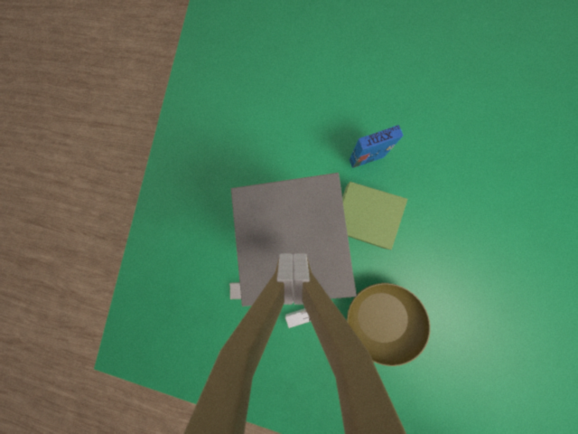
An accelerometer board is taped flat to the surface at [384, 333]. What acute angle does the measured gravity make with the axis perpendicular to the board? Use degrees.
Approximately 0°.
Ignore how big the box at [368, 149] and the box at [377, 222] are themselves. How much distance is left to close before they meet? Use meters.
Approximately 0.039 metres.
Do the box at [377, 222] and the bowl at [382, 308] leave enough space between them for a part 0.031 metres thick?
Yes.
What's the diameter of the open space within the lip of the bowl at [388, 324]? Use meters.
Approximately 0.128 metres.
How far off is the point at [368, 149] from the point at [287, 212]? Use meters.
Approximately 0.215 metres.
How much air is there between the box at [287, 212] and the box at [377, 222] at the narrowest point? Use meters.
Approximately 0.005 metres.
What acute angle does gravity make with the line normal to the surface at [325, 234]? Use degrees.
Approximately 0°.
